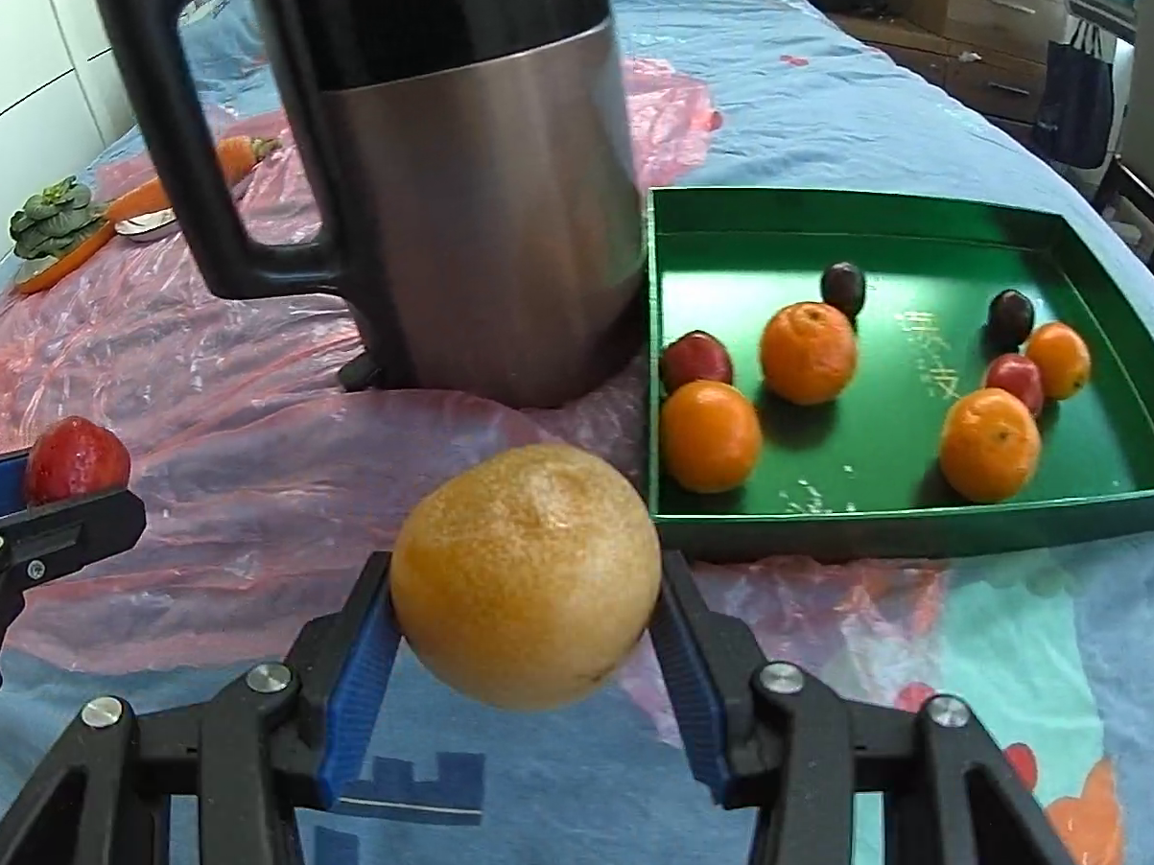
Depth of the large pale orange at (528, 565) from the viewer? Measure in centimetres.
8.7
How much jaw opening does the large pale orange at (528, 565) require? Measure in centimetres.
4.6
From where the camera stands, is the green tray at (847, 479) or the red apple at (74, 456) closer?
red apple
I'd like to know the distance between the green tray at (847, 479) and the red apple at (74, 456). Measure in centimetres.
26.4
